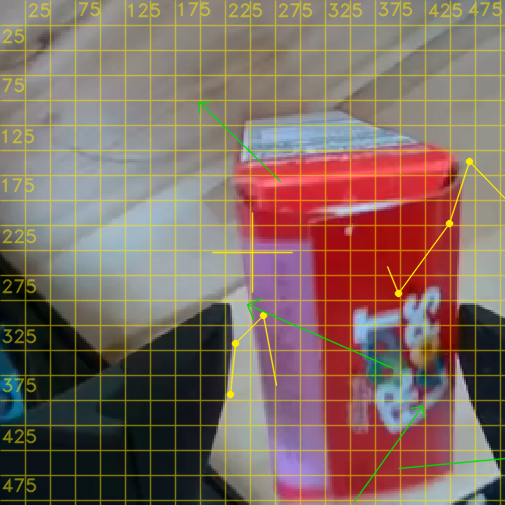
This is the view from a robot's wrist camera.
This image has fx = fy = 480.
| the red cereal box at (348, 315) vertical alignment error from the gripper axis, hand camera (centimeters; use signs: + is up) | 1.4 |
